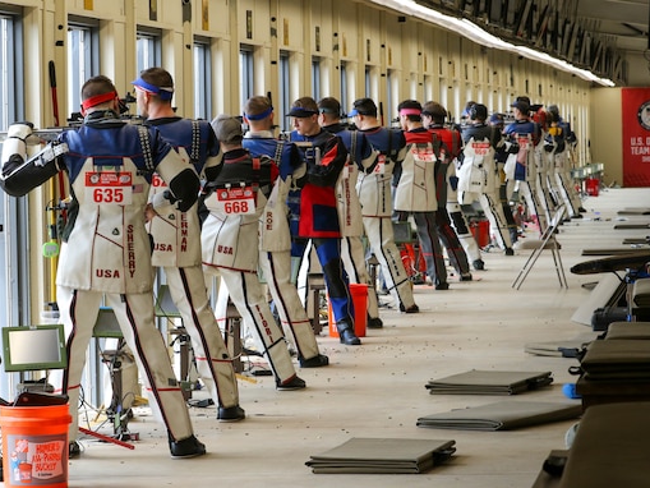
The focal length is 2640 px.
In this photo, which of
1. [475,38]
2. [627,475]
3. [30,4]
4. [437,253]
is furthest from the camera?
[475,38]

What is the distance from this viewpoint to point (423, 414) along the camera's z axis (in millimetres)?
14618

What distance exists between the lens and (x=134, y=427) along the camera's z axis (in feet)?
46.7

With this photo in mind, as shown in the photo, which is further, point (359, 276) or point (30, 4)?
point (359, 276)

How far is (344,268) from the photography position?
71.5 ft

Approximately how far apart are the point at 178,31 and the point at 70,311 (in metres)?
8.58

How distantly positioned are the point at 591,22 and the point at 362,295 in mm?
45078

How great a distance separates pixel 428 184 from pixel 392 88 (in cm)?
1155

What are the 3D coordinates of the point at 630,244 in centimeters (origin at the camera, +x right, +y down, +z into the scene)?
(413, 1, 3560)

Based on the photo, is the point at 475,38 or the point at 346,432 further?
the point at 475,38

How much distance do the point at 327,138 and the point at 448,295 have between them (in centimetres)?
829

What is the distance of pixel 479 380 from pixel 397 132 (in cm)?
719

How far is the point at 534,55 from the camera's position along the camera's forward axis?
1815 inches

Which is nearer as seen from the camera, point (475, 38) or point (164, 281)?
point (164, 281)

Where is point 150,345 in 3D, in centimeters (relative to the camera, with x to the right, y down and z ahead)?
(-83, 48, 1247)

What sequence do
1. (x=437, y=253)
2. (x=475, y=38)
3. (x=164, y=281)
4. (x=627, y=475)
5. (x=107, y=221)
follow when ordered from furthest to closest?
(x=475, y=38), (x=437, y=253), (x=164, y=281), (x=107, y=221), (x=627, y=475)

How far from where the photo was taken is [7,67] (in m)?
15.8

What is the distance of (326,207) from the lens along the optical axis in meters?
18.9

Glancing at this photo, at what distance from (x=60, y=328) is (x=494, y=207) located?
23.1 metres

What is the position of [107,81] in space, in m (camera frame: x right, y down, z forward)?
(-1.02, -0.77, 12.42)

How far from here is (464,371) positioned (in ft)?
57.6

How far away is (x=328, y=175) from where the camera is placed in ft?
61.4

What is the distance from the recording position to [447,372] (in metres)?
17.5
